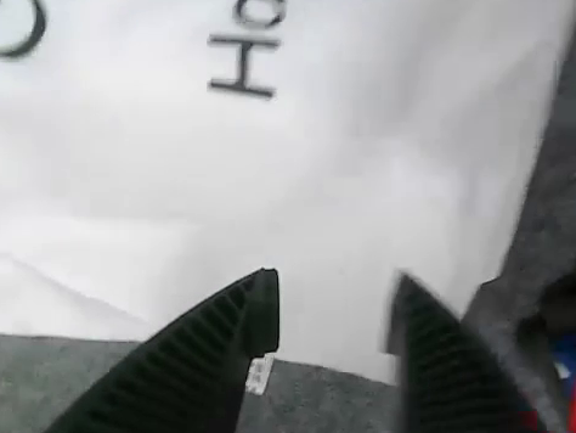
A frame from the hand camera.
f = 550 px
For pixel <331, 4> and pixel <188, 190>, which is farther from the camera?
Pixel <188, 190>

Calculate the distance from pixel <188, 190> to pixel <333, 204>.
5.1 cm

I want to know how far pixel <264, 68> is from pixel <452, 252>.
9.3 cm

